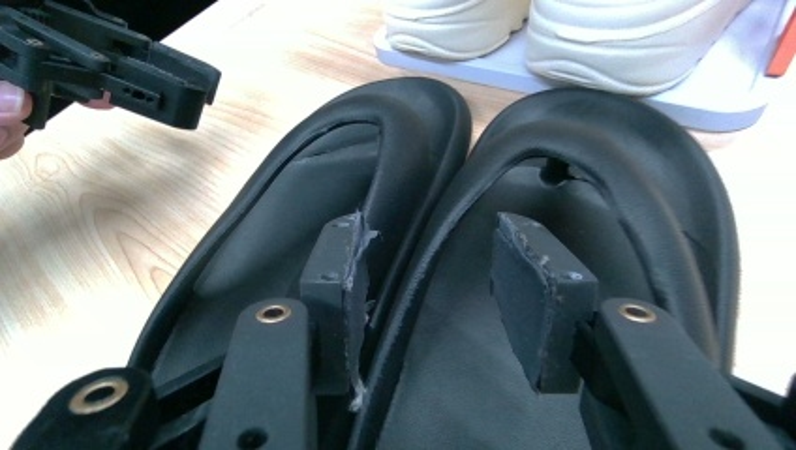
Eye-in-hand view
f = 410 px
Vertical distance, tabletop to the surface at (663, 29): 5 cm
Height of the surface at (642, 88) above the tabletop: 2 cm
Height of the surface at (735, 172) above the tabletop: 0 cm
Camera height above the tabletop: 17 cm
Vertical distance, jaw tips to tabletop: 7 cm
